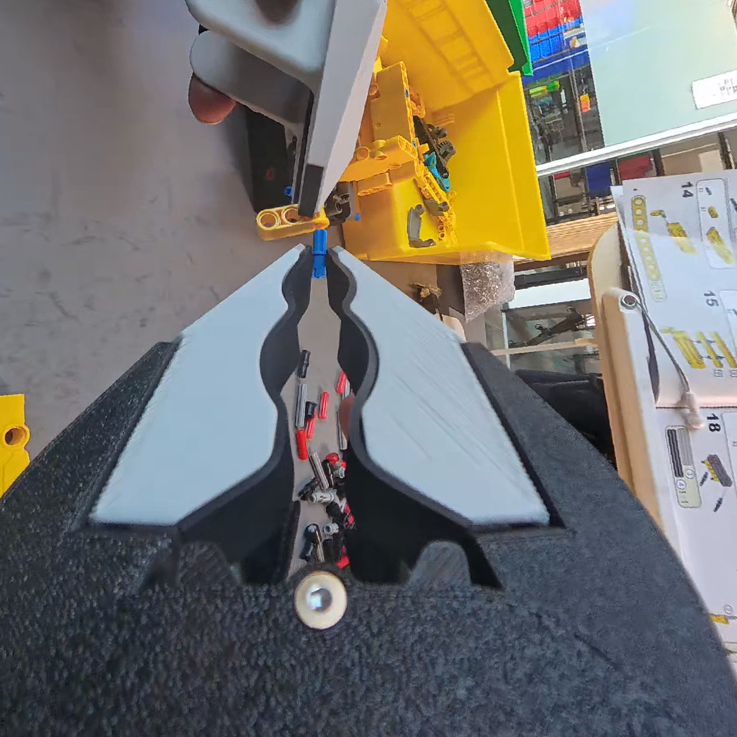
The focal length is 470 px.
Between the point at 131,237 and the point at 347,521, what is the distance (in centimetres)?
20.3

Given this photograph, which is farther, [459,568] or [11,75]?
[11,75]

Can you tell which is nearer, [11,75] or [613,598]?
[613,598]

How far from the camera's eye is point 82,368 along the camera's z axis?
15.6cm

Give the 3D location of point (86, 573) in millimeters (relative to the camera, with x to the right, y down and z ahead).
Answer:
(-35, 24, 59)

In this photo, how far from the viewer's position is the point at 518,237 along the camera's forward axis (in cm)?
52.0

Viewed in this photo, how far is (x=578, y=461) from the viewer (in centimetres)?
7.8

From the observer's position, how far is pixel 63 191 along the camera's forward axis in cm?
14.9

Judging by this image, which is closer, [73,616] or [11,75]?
[73,616]

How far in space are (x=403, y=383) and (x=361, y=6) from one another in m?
0.11

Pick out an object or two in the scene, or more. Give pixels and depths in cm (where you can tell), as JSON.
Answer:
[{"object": "short blue pin", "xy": [318, 254]}, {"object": "yellow beam", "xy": [288, 219], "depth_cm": 14.5}]

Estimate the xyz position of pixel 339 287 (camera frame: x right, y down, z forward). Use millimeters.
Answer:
(-8, -22, 121)

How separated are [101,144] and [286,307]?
126 millimetres

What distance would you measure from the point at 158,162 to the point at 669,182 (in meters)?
0.38

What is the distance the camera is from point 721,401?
35.5 centimetres

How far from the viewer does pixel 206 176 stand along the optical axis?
0.689 ft

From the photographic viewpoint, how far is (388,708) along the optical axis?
1.96 inches

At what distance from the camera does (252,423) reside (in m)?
0.08
